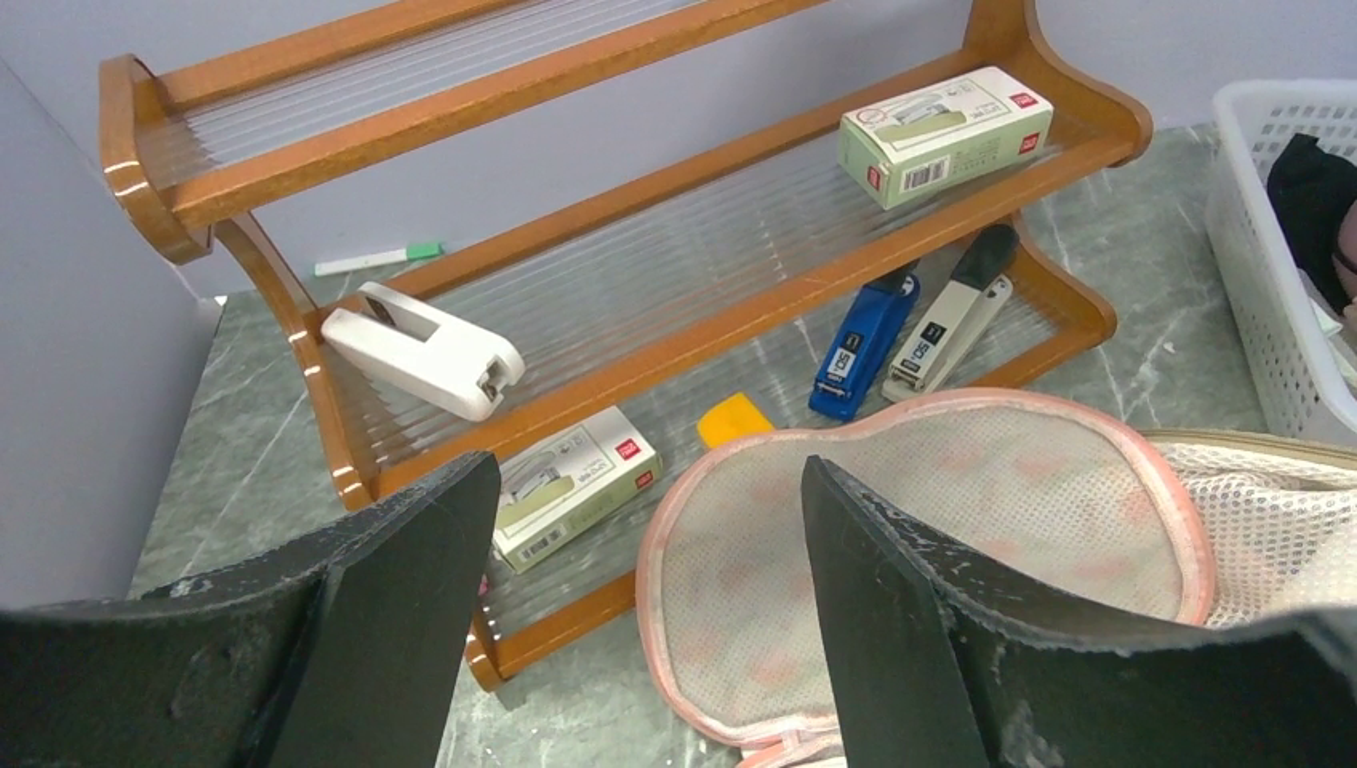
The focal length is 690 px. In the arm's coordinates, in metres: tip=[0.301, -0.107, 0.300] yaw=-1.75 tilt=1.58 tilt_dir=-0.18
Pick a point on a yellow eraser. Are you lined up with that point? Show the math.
Yellow eraser: at (732, 420)
Spot straight below the gripper: (706, 759)
Gap right in the image ≈ 0.021 m
Gap up in the image ≈ 0.198 m
Image right, in the arm's axes = (cos(yaw), sin(yaw)) = (cos(-1.75), sin(-1.75)) = (-0.178, -0.984)
Image up, in the arm's axes = (-sin(yaw), cos(yaw)) = (0.984, -0.178)
Move = gap right × image right + gap up × image up = 0.021 × (-0.178, -0.984) + 0.198 × (0.984, -0.178) = (0.191, -0.056) m
Goal = tip + move = (0.301, -0.107) + (0.191, -0.056) = (0.492, -0.163) m
Distance to move = √(0.191² + (-0.056)²) = 0.199 m
Lined up (within 0.02 m)? 0.199 ≥ 0.02, so no
